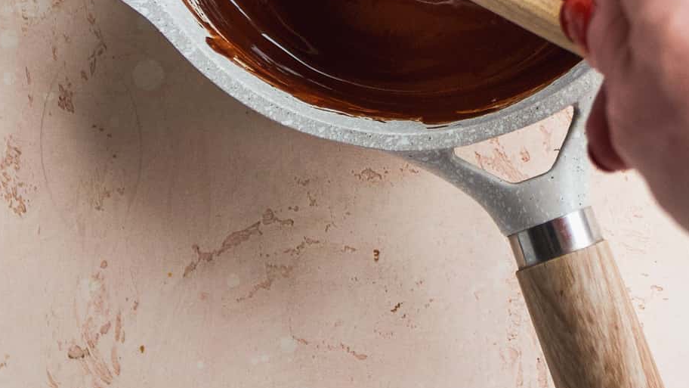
Q: How far does the metal ferrule on handle lie from the point of view of this shot? (in inches) Leave out the unit.
A: 14.9
Q: Distance between point (2, 358) and the metal ferrule on handle at (555, 237) please
(in inches) Leave out the unit.
A: 7.7
Q: How far does point (2, 358) lie from the point of view of this shot? (in inches) Leave out the unit.
A: 17.8
Q: Any idea how far point (28, 94) is from point (634, 256)? (in inches) Leave out the unit.
A: 8.1
Q: What is the depth value of point (60, 144)? (in inches) Leave out the unit.
A: 17.9
Q: Depth estimate for point (28, 94), please. (in inches) Leave out the unit.
A: 17.9
Q: Estimate how far from the lens point (634, 256) is. (in inches) Leave out the unit.
A: 18.2
